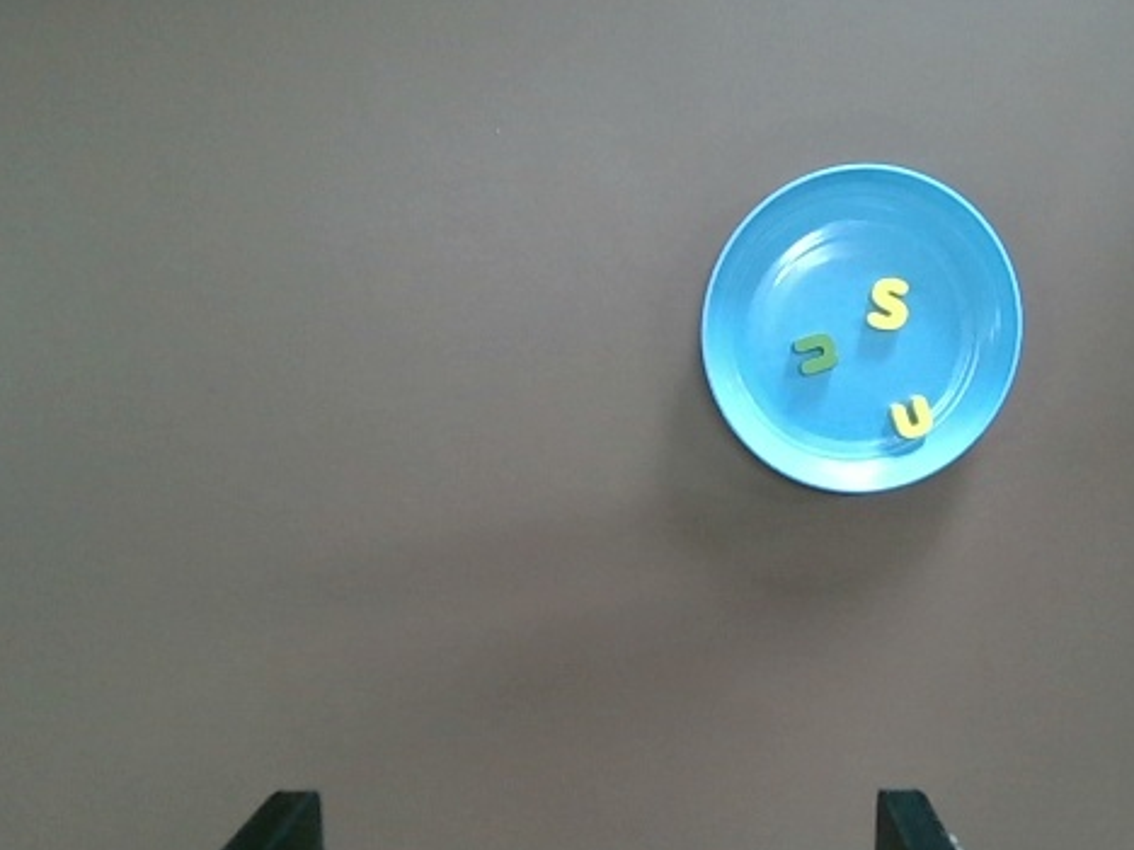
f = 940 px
(1) Determine whether the blue plate near (795,289) is narrower than 410 millimeters.
Solution: Yes
(2) What is the depth value of the blue plate near (795,289) in mm? Digits only.
Solution: 577
